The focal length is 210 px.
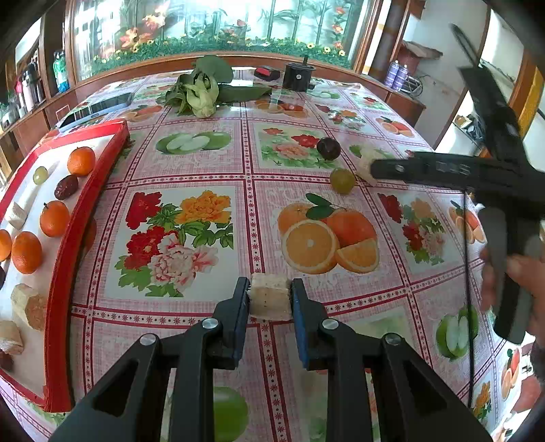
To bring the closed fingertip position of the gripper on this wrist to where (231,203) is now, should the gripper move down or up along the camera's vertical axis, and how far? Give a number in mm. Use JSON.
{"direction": "up", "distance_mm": 57}

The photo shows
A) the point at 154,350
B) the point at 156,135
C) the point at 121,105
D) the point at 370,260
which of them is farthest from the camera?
the point at 121,105

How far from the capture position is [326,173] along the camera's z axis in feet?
0.688

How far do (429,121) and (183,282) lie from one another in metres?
1.707

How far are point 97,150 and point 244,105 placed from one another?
227mm

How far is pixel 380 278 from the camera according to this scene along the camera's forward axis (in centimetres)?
14.6

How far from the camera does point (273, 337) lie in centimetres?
11.2

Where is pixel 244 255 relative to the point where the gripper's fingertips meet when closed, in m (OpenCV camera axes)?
(-0.017, -0.018, 0.011)

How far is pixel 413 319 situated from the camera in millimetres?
127

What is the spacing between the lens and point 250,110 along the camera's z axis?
0.905ft

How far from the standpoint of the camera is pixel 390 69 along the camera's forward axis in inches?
35.72

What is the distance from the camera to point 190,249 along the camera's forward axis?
0.450 ft

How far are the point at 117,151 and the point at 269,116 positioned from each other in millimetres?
208

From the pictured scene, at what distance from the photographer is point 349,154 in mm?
245

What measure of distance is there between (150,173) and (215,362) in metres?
0.178

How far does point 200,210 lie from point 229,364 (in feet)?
0.395

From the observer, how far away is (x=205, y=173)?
183mm

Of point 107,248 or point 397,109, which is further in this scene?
point 397,109

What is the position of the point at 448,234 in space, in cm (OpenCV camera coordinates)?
(21.8, 0.6, 18.8)

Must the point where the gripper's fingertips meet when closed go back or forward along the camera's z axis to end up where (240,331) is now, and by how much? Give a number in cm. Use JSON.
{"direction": "back", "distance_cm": 4.8}

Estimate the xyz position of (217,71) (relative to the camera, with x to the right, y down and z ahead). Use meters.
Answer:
(-0.093, -0.282, 0.287)

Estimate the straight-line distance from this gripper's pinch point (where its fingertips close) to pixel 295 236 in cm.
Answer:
4.5

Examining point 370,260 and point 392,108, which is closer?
point 370,260

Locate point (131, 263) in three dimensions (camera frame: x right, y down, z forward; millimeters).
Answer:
(-97, 23, 123)

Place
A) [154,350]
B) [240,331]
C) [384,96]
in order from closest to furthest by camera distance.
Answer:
[154,350], [240,331], [384,96]

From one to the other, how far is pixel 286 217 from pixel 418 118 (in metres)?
1.687

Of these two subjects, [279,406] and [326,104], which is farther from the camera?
[326,104]
